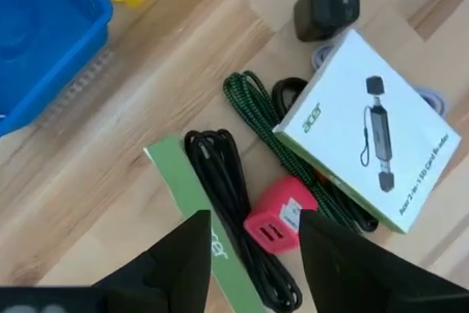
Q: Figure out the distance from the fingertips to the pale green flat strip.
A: 74 mm.
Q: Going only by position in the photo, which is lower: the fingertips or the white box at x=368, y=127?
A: The fingertips.
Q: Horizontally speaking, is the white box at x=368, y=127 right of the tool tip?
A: Yes.
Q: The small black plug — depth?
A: 215 mm.
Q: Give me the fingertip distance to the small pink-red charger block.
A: 106 mm.
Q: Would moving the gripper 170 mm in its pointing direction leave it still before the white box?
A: No.
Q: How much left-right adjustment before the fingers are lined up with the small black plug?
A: 54 mm to the right.
